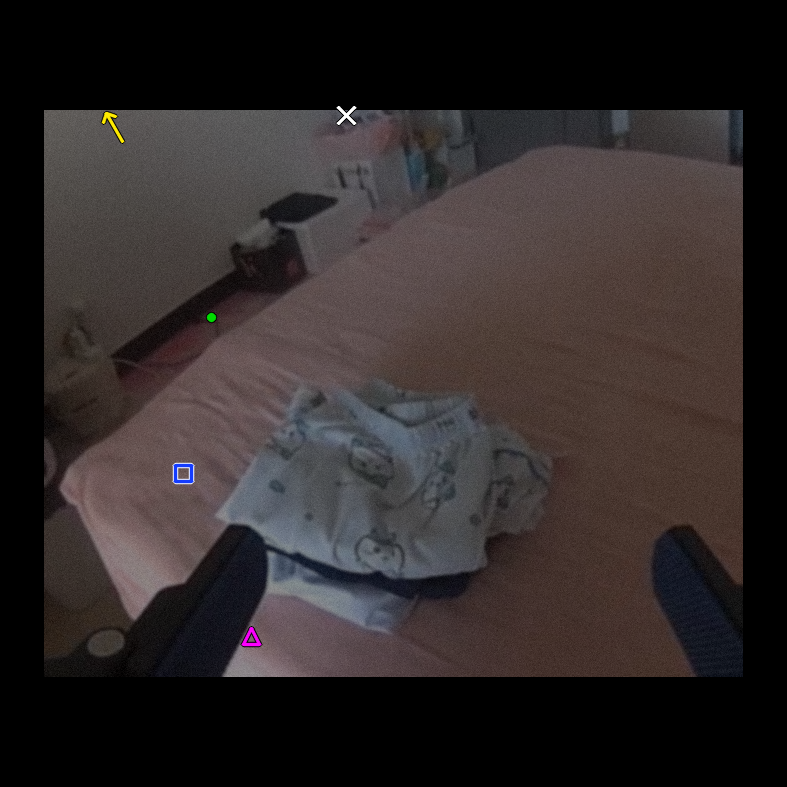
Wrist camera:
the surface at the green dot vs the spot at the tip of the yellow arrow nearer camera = The spot at the tip of the yellow arrow
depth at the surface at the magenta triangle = 0.4 meters
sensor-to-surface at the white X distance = 2.2 meters
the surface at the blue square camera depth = 0.6 meters
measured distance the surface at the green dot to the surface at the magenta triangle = 1.8 meters
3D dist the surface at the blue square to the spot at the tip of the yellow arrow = 1.6 meters
